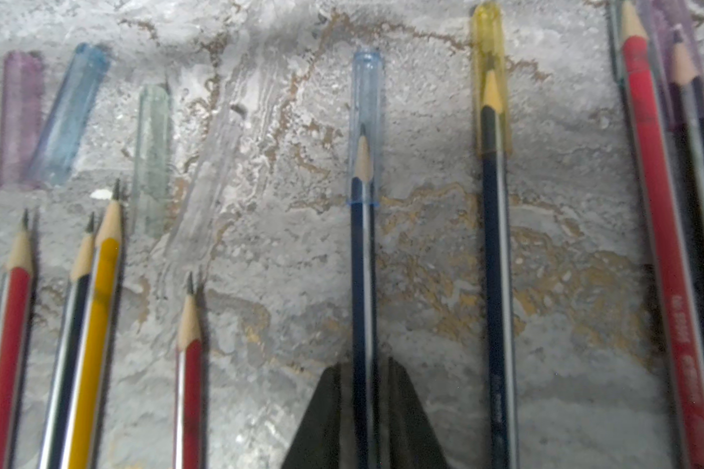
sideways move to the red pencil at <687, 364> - Right 8 centimeters
